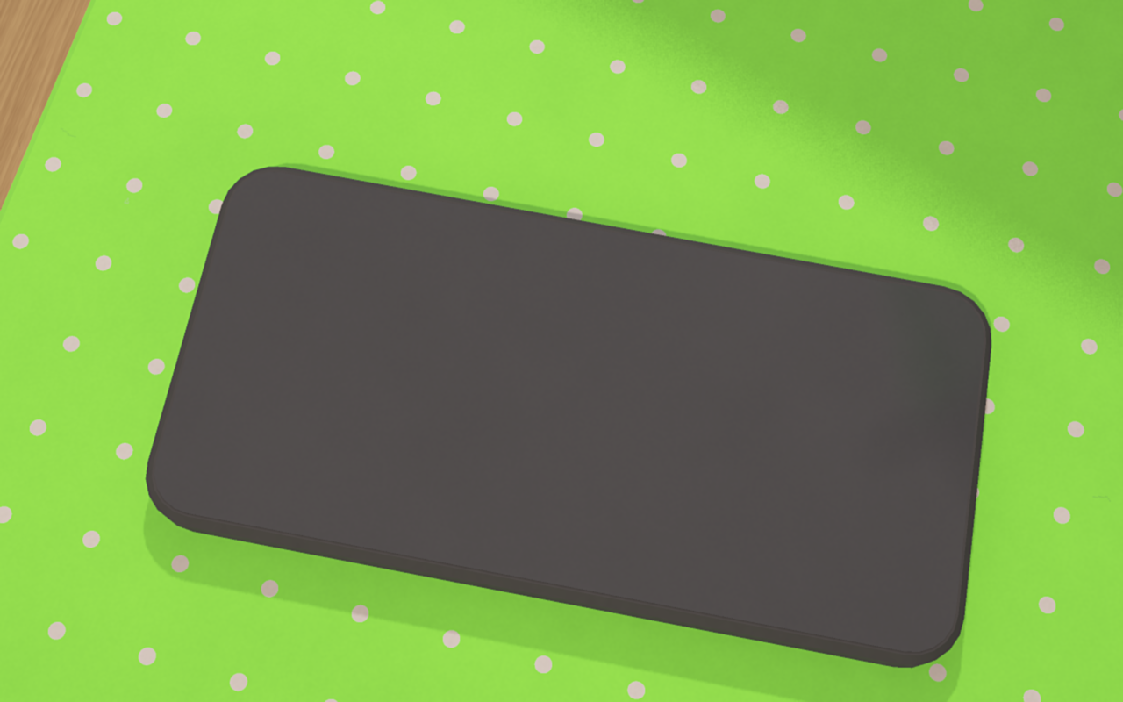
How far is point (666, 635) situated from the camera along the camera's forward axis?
24.8 cm

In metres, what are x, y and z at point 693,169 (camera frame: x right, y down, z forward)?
(0.026, -0.035, 0.275)

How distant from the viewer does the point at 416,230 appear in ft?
0.858

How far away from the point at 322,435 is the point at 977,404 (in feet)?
0.381

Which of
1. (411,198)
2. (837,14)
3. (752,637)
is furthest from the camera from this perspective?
(837,14)

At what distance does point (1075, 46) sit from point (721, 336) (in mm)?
99

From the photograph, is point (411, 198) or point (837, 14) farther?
point (837, 14)

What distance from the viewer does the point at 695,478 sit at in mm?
248

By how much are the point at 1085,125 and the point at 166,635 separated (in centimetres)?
19.8

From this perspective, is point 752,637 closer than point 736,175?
Yes

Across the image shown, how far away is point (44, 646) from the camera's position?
245mm

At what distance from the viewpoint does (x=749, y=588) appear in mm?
242

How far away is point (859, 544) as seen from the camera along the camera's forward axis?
0.803 feet

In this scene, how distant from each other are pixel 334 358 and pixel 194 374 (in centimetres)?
2.5

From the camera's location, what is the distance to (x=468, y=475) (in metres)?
0.248

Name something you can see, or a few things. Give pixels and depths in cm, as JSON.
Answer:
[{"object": "phone", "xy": [581, 415], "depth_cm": 25.1}]

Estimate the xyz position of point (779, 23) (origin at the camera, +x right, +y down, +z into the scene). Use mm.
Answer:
(44, -66, 286)

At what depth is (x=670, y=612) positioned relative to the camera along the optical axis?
0.241m
